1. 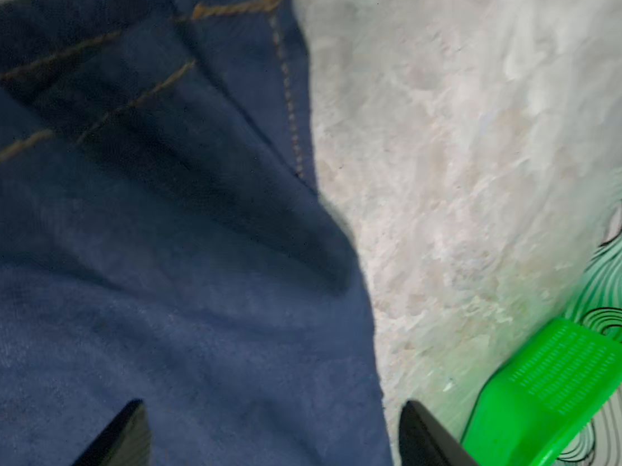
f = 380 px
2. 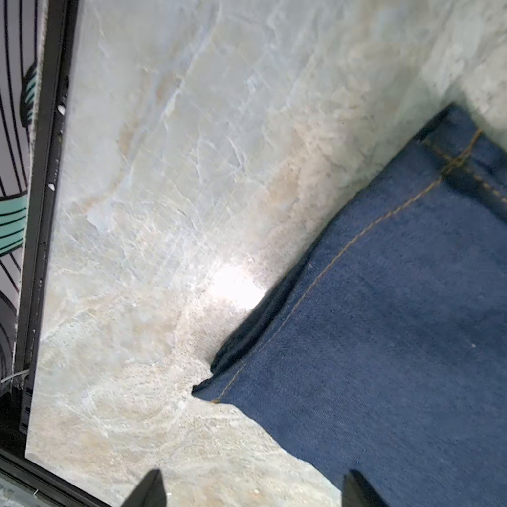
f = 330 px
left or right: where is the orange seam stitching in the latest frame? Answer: Right
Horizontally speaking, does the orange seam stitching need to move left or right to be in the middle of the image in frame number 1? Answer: Right
